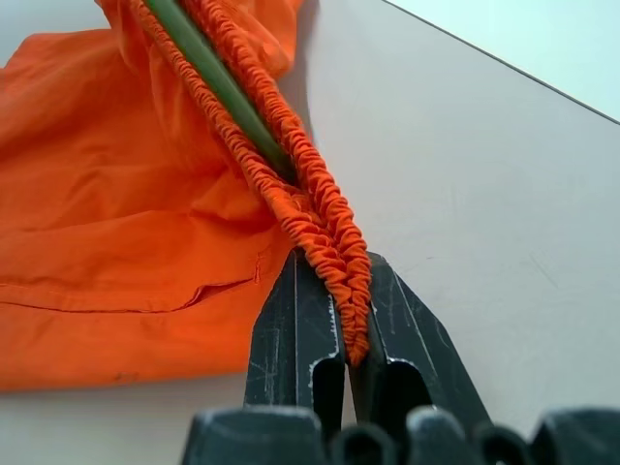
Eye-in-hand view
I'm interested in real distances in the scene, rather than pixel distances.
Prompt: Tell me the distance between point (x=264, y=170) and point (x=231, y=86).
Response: 0.025 metres

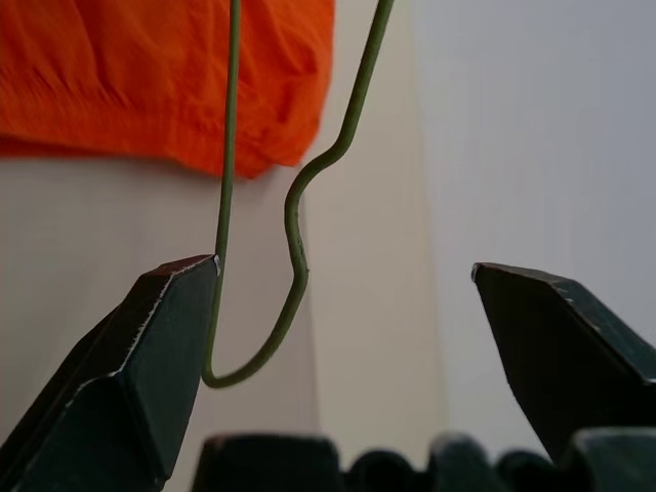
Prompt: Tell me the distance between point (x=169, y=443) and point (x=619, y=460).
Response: 0.066 metres

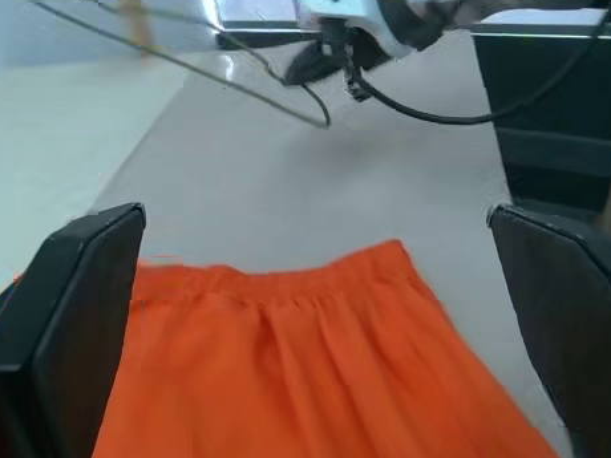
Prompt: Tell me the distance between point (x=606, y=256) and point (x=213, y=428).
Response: 0.254 metres

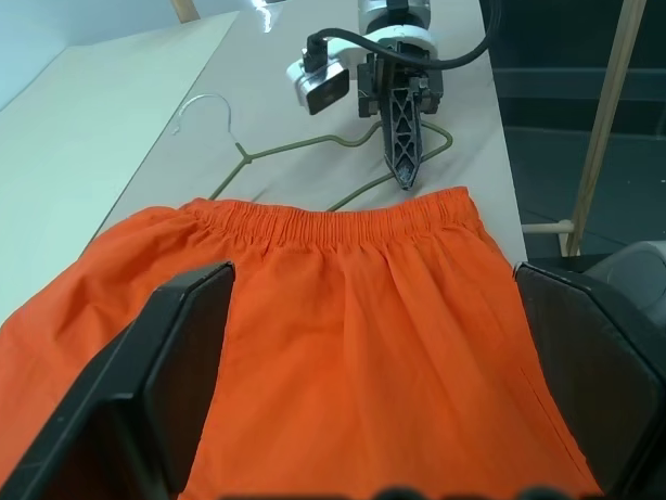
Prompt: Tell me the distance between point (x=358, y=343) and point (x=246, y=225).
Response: 0.134 metres

